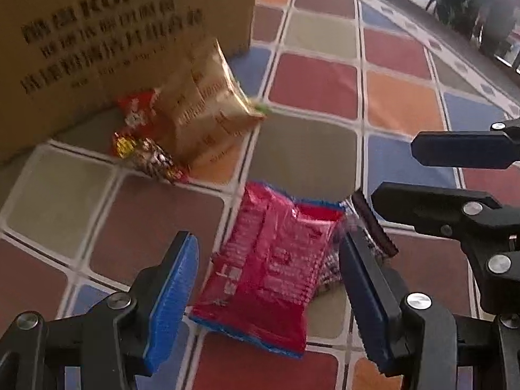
width of the red snack @ [255, 296]	0.048 m
distance the cardboard box @ [65, 5] to the red snack @ [255, 296]	0.182 m
